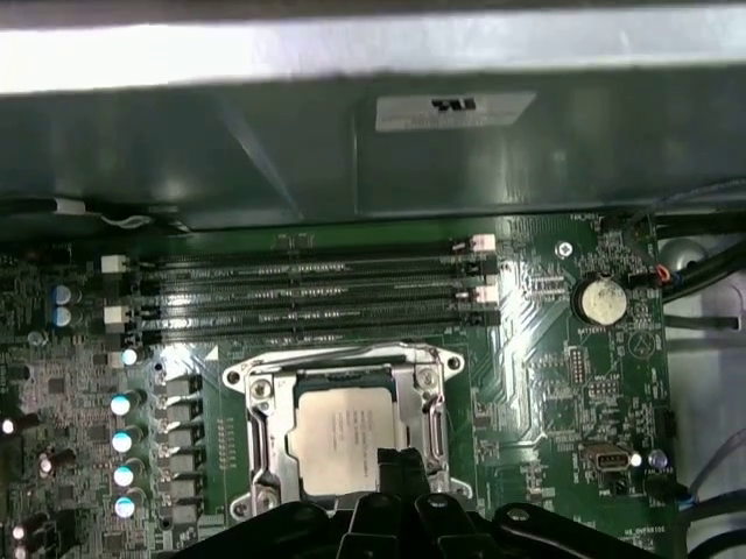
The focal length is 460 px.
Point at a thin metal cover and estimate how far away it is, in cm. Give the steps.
Pixel: (272, 433)
Edge pixels: (247, 436), (445, 422)
Span in pixels = √((445 - 247)² + (436 - 422)²) = 198 px
Actual span ≈ 8.3 cm
Distance = focal length × actual span / span in pixels = 460 × 8.3 / 198 = 19.3 cm
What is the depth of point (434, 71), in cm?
5.2
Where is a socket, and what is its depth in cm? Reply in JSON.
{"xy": [337, 431], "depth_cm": 18.9}
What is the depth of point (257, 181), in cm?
13.5
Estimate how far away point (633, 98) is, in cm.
8.9
